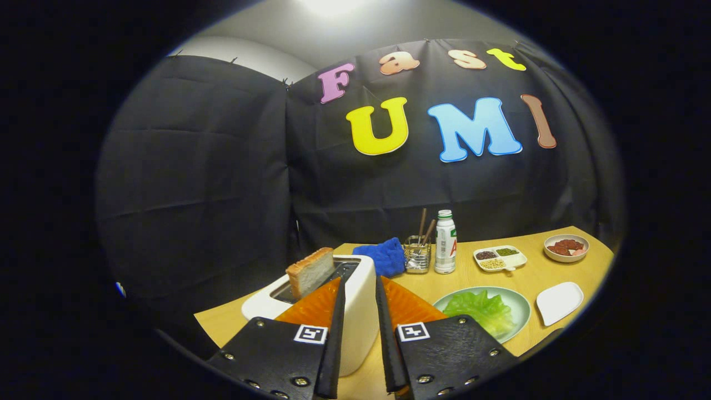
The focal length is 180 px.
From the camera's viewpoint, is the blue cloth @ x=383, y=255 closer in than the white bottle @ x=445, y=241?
no
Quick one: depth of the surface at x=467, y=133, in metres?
about 0.578 metres
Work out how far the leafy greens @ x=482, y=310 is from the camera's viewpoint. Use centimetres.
about 21.7 centimetres
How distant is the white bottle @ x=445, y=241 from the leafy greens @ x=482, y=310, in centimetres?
about 24.7 centimetres
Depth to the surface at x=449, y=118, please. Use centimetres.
about 60.3 centimetres
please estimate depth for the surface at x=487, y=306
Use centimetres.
about 21.7 centimetres
